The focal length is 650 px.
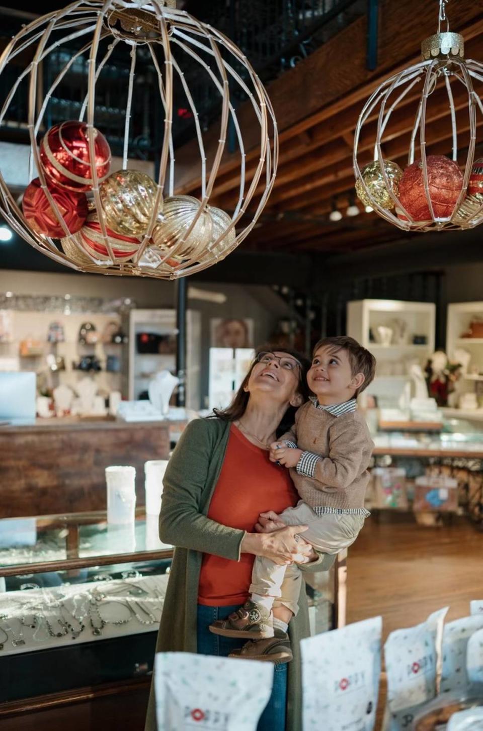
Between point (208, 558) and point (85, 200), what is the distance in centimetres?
104

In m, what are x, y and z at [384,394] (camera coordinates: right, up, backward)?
(1.83, -0.38, -8.24)

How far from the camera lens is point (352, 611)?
13.4 ft

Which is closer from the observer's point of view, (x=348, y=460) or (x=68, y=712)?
(x=348, y=460)

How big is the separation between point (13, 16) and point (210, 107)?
4.08 meters

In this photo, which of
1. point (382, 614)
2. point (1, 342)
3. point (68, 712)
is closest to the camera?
point (68, 712)

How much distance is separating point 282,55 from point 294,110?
0.42m

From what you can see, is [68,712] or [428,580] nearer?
[68,712]

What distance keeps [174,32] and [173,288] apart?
26.7ft

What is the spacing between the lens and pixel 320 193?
5.73 m

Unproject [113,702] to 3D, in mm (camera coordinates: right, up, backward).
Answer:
(-469, -1238, -2373)

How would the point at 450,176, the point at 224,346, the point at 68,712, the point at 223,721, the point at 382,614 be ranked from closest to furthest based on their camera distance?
the point at 223,721 → the point at 450,176 → the point at 68,712 → the point at 382,614 → the point at 224,346

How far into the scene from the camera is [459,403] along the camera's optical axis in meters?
7.63

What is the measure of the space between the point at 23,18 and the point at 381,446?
20.7ft

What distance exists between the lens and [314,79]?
3.46 meters

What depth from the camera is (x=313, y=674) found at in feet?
3.95

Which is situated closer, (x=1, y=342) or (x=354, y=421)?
(x=354, y=421)

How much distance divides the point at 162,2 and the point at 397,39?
6.02 ft

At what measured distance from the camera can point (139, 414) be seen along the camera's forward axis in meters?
4.01

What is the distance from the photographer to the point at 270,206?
648 centimetres

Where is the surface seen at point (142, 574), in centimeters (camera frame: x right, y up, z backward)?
(-40, -85, -261)

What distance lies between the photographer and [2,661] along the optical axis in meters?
2.26

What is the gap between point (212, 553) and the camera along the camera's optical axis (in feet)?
5.75
